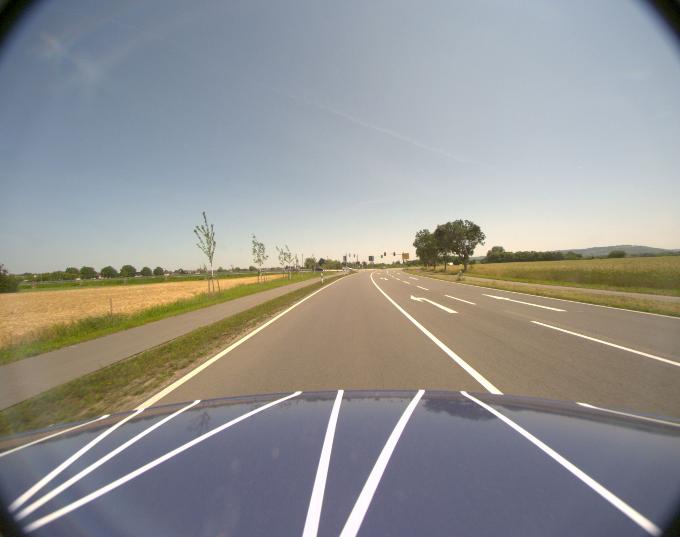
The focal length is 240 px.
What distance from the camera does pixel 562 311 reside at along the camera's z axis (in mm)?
8367

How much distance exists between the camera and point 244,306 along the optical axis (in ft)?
45.4

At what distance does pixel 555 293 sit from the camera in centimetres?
1275

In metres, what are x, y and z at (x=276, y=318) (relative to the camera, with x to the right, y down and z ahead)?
(-2.18, 1.60, 8.09)

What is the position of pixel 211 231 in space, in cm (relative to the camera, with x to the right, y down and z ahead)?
(-981, -300, 1797)

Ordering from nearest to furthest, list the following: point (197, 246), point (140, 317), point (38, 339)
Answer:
point (38, 339) → point (140, 317) → point (197, 246)

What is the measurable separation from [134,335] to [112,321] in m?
2.46

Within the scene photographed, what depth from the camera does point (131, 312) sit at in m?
11.4

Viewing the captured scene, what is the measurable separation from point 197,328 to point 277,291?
12475 mm

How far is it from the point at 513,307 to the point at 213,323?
12.0m

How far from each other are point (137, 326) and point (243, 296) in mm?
8772

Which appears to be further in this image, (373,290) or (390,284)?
(390,284)

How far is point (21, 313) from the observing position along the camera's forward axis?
14741 mm

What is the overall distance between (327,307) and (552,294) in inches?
463

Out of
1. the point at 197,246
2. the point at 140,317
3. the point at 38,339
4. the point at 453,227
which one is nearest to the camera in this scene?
the point at 38,339

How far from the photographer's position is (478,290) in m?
15.1

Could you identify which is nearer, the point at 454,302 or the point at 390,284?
the point at 454,302

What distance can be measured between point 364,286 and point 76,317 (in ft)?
53.5

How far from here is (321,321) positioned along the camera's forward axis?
7430 millimetres

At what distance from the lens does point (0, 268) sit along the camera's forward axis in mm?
49739

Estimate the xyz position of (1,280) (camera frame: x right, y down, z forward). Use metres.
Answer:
(-70.73, 2.05, 49.65)

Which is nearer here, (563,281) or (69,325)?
(69,325)

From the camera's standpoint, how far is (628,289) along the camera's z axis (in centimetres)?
1340
